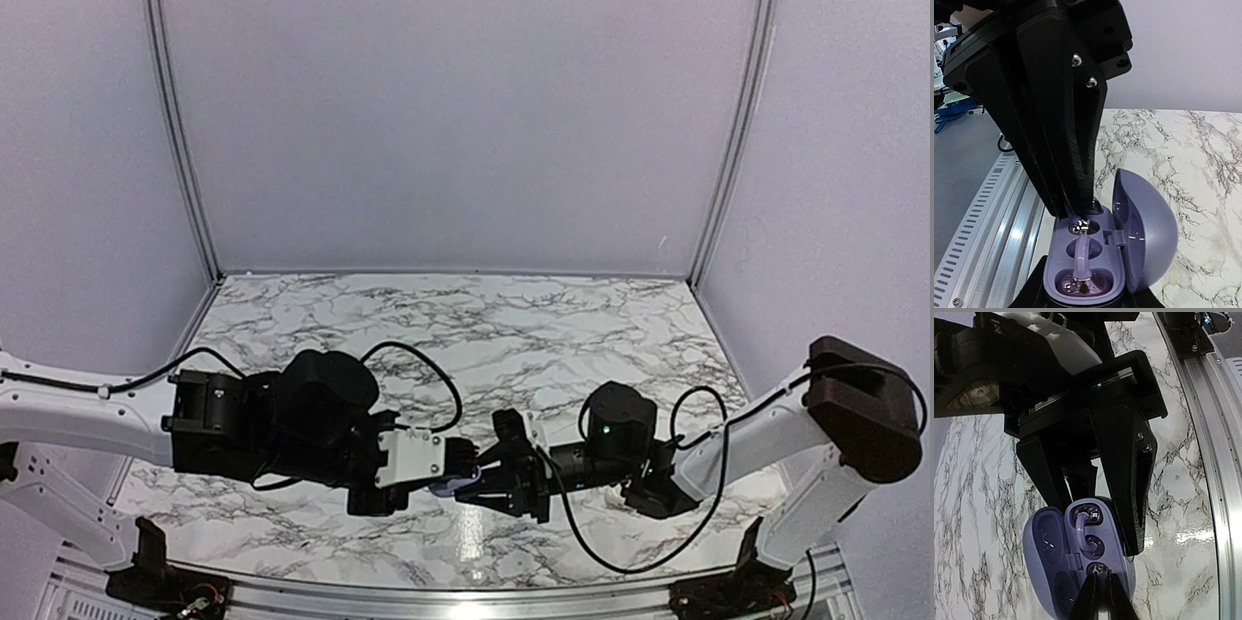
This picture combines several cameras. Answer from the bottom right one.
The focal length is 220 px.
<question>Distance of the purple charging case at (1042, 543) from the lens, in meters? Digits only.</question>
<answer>0.097</answer>
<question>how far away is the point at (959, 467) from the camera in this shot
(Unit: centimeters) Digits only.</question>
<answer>50.3</answer>
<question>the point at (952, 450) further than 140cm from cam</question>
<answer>nope</answer>
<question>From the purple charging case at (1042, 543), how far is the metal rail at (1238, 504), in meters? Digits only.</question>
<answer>0.228</answer>
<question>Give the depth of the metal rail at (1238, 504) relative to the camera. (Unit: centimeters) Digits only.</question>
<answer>21.0</answer>
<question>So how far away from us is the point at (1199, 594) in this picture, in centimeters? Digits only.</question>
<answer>19.2</answer>
